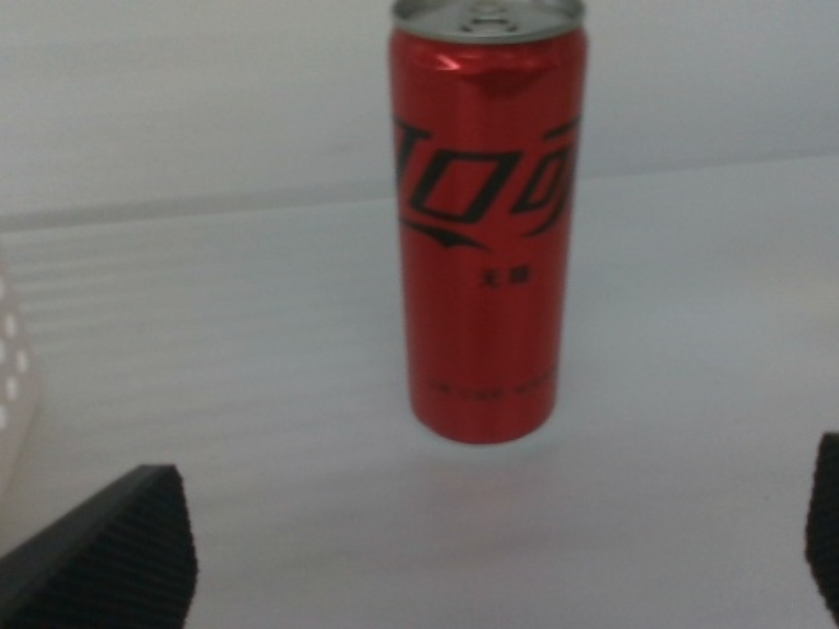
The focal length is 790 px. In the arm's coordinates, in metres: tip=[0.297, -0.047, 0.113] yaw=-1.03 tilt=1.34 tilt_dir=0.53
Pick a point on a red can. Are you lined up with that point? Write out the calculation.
Red can: pixel (483, 228)
Spot straight below the gripper: below the image
Gap right in the image ≈ 0.002 m
Gap up in the image ≈ 0.118 m
Image right, in the arm's axes = (cos(yaw), sin(yaw)) = (cos(-1.03), sin(-1.03)) = (0.515, -0.857)
Image up, in the arm's axes = (-sin(yaw), cos(yaw)) = (0.857, 0.515)
Move = gap right × image right + gap up × image up = 0.002 × (0.515, -0.857) + 0.118 × (0.857, 0.515) = (0.102, 0.059) m
Target = tip + move = (0.297, -0.047) + (0.102, 0.059) = (0.399, 0.012) m
Distance to move = √(0.102² + 0.059²) = 0.118 m
Lined up (within 0.02 m)? 0.118 ≥ 0.02, so no
